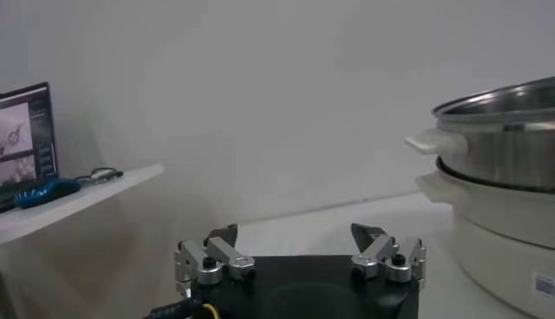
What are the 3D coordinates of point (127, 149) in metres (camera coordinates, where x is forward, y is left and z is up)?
(0.750, 0.403, 0.034)

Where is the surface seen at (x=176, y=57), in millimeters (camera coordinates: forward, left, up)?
(682, 250, 251)

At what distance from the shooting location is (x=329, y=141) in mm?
678

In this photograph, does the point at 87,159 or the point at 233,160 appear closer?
the point at 233,160

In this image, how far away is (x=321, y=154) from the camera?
2.254 ft

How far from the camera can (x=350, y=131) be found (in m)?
0.666

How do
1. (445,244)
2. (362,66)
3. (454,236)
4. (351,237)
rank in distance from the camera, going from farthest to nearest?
1. (362,66)
2. (351,237)
3. (445,244)
4. (454,236)

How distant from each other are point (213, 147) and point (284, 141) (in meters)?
0.179

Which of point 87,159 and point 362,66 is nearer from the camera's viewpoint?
point 362,66

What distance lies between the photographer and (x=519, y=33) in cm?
57.6

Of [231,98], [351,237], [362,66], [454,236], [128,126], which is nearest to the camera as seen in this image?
[454,236]

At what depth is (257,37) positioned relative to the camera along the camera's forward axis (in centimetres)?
64.8

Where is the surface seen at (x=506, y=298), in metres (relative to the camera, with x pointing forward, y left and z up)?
(0.301, -0.241, -0.145)

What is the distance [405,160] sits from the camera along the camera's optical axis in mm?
665

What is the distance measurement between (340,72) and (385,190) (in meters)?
0.298

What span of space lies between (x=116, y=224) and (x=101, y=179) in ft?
0.968

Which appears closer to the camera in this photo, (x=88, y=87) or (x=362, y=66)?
(x=362, y=66)

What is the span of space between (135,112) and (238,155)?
28.9cm

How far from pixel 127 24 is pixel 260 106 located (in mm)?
377

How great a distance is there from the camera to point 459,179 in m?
0.315

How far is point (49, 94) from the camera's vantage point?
68.5 cm

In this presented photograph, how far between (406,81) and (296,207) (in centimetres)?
39.0

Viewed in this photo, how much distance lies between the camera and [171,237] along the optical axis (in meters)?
0.787
